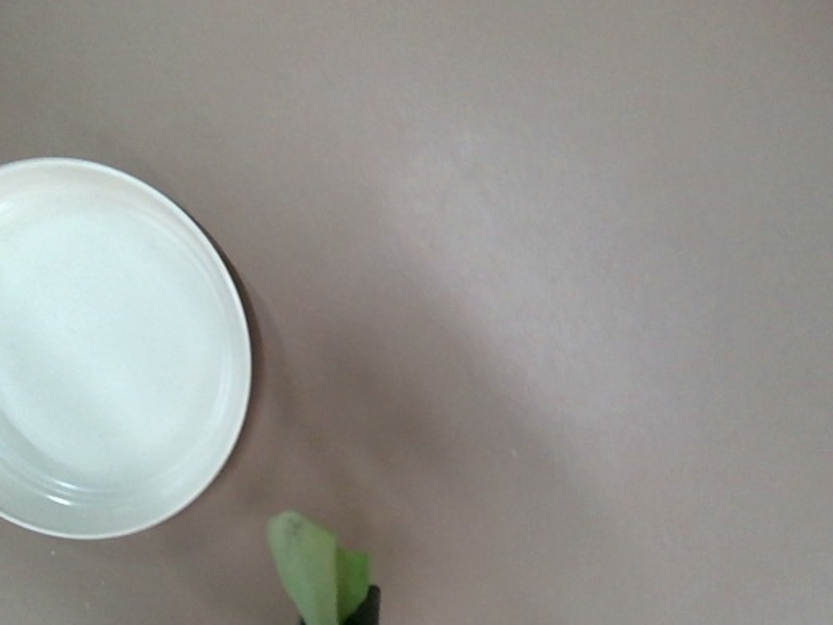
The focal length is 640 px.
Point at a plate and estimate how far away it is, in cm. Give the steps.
Position in the image: (68, 333)
Opposite edges: (70, 159), (70, 537)
Size in the image = 537 - 159 = 378 px
True size ~ 19.9 cm
Distance = focal length * true size / size in the image = 640 * 19.9 / 378 = 33.7 cm
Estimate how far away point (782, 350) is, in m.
0.321
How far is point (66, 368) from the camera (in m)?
0.351
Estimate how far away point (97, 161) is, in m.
0.337
